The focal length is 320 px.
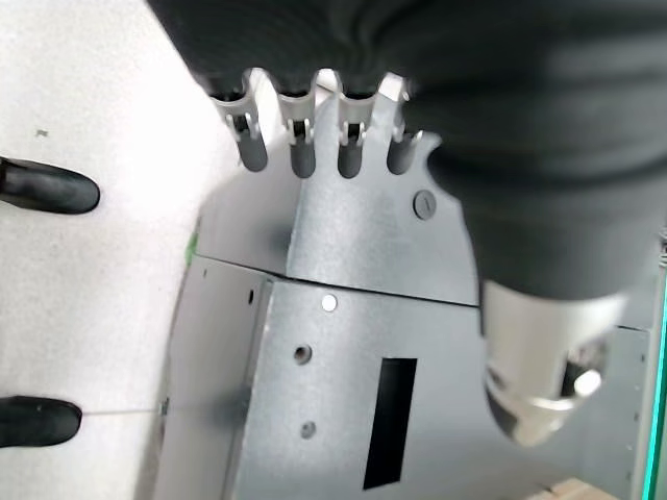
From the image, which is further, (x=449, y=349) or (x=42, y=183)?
(x=42, y=183)

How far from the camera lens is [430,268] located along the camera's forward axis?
0.226m

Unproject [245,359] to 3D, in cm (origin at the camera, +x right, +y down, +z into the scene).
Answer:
(-5.4, 5.2, 18.7)

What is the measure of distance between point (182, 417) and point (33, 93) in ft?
1.635

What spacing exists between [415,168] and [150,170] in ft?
1.564

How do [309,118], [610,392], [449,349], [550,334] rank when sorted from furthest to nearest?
[610,392], [449,349], [309,118], [550,334]

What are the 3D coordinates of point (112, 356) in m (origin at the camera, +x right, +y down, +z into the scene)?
(-0.348, 0.134, 0.500)

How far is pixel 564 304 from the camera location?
0.061 m

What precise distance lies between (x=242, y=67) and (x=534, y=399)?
10.2 cm

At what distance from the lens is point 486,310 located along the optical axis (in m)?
0.075

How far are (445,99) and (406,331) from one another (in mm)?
181

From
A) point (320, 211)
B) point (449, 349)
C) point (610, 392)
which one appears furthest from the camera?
point (610, 392)

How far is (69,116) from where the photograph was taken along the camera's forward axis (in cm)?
47.4

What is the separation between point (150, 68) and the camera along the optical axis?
0.521 m

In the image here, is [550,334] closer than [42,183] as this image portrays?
Yes

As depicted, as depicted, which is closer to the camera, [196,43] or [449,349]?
[196,43]

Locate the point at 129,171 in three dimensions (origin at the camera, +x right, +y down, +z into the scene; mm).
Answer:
(-328, -152, 511)

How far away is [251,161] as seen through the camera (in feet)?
0.487

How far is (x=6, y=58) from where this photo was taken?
1.432 ft

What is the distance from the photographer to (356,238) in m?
0.194

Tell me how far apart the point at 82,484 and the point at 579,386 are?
668 millimetres

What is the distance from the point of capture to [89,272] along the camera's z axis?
48.7 centimetres

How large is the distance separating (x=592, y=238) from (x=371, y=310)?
156mm
